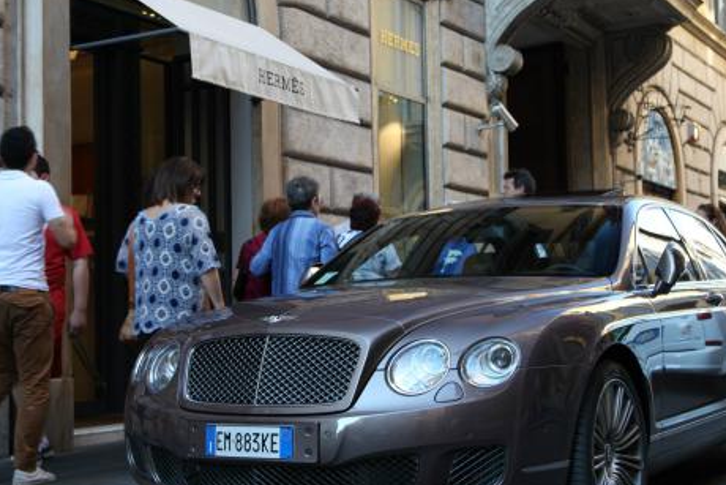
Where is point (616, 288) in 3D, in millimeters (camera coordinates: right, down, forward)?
(1046, 189, 4811)

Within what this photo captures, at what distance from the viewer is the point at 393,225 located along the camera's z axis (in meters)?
5.89

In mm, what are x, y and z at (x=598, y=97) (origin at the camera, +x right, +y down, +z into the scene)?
(3671, -2260, 18143)

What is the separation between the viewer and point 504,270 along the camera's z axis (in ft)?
16.5

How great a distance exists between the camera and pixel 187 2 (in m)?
8.86

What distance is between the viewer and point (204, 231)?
19.7 feet

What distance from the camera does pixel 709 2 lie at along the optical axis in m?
23.2

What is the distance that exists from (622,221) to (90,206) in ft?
17.0

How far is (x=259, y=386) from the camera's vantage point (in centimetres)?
404

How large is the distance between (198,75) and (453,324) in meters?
3.92

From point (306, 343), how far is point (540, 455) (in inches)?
34.7

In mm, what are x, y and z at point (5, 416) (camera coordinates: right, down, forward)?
(-2164, 1051, 6927)

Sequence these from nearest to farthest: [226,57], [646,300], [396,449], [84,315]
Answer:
1. [396,449]
2. [646,300]
3. [84,315]
4. [226,57]

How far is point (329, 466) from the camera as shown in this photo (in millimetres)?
3844

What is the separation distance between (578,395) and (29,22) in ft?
15.8

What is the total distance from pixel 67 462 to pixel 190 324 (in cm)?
247

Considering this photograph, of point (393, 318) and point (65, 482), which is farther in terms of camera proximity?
point (65, 482)

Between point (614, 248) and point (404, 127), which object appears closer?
point (614, 248)

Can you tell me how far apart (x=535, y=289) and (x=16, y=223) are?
8.43 ft

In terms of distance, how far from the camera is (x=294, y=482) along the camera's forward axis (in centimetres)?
394

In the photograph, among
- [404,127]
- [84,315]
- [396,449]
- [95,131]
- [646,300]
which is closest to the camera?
[396,449]

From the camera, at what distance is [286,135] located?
10.1 metres
